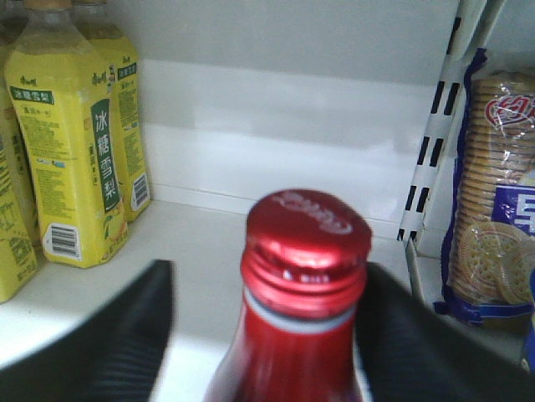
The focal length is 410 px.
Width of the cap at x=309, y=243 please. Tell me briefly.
The cap at x=309, y=243: about 2.5 centimetres.
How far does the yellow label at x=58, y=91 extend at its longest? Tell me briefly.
That's around 16.6 centimetres.
